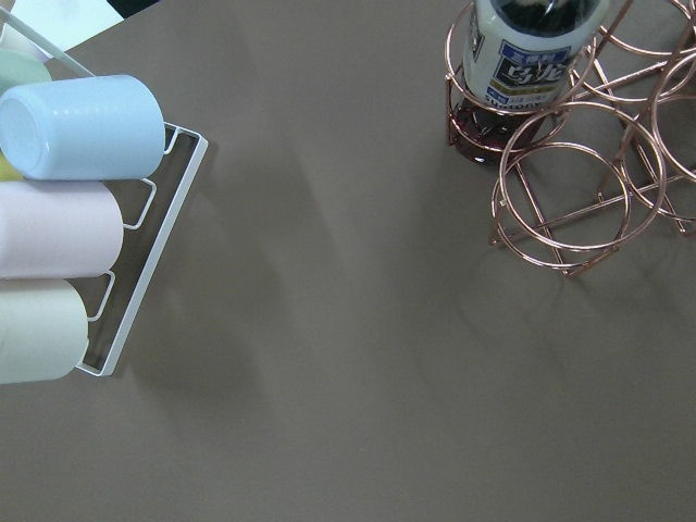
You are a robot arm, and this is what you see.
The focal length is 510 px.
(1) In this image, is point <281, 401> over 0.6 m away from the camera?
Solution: no
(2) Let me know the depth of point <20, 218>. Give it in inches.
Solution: Roughly 12.1 in.
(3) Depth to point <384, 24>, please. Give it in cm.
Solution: Around 44.5 cm.
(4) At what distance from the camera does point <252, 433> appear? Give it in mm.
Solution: It's about 404 mm away.
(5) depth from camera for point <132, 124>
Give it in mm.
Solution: 345 mm from the camera.
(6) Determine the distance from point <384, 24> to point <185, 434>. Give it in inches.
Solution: It comes to 15.3 in.
